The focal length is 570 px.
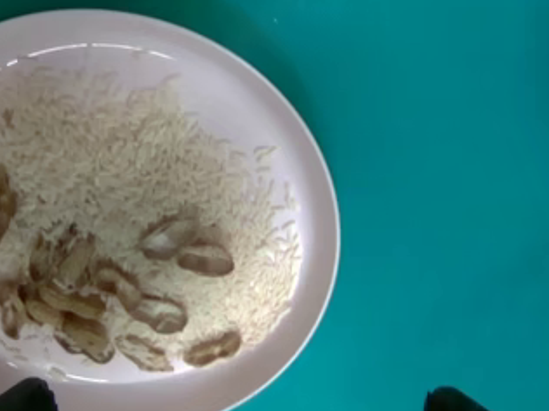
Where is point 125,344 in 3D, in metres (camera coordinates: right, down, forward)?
(-0.066, 0.062, 0.247)

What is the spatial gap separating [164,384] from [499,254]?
0.167 m

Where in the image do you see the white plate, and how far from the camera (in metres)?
(320, 243), 0.235 metres

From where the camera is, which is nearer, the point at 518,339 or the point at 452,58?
the point at 452,58

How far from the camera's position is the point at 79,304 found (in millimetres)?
230

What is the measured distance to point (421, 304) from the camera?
0.272 m

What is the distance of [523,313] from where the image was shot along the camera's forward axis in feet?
0.924

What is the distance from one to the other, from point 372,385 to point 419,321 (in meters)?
0.043

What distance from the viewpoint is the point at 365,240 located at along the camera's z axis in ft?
0.835

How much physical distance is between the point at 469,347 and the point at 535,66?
0.138 m

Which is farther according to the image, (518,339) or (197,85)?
(518,339)

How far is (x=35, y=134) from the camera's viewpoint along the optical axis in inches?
8.20

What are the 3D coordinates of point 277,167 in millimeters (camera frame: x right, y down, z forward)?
(1, -15, 229)

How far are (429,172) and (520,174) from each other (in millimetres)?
41

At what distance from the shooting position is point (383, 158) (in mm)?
240

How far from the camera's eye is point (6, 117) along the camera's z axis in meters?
0.206

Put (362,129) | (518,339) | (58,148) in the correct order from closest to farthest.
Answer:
(58,148), (362,129), (518,339)

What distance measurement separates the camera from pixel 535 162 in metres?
0.251
